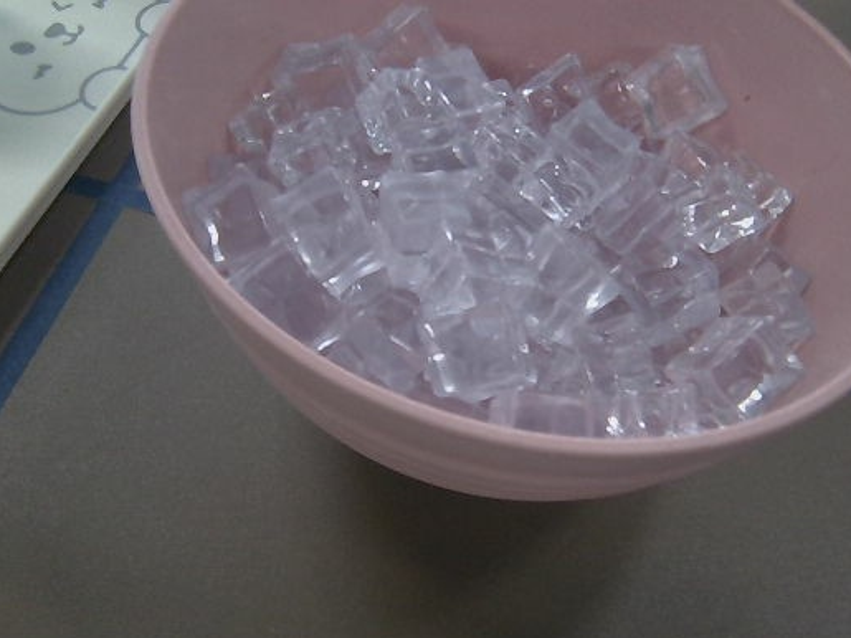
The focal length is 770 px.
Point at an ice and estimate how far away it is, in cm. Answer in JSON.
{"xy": [675, 90], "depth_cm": 25.3}
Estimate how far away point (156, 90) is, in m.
0.18
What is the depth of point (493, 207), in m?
0.22
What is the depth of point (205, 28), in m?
0.20
